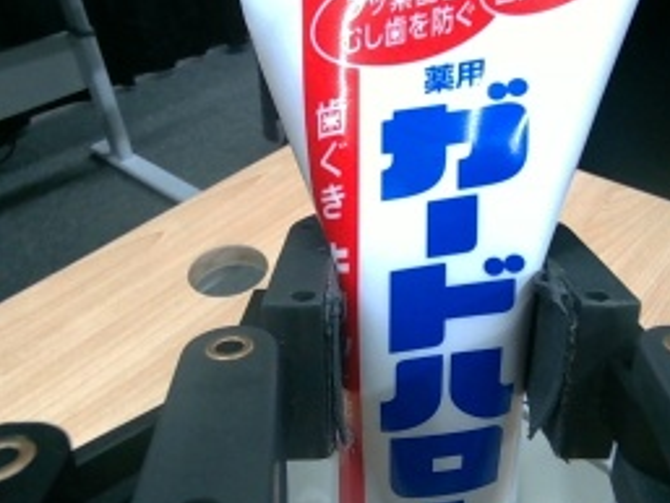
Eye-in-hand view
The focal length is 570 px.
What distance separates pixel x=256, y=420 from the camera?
approx. 6.3 cm
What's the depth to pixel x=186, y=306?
approx. 34.6 cm
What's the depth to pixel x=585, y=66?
approx. 7.8 cm
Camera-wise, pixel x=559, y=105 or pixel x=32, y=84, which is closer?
pixel x=559, y=105
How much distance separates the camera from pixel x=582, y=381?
approx. 7.9 cm
